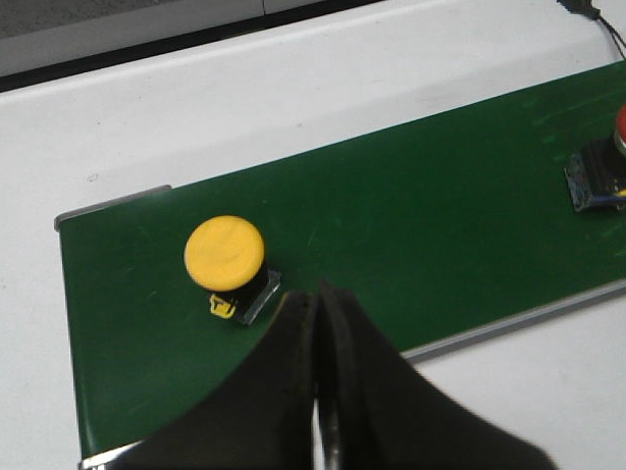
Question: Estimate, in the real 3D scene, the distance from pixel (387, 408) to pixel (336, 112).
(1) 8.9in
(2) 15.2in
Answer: (2)

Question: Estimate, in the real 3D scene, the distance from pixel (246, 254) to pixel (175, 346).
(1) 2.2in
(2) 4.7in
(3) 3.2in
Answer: (3)

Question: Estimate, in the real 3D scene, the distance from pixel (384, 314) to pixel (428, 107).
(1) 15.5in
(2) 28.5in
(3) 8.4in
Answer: (3)

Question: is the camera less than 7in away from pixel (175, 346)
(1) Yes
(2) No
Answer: (2)

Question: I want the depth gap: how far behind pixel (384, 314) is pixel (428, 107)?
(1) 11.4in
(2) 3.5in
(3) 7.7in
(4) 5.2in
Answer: (4)

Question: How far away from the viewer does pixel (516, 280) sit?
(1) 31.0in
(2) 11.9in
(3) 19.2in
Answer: (2)

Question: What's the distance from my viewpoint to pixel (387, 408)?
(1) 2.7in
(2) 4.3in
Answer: (1)

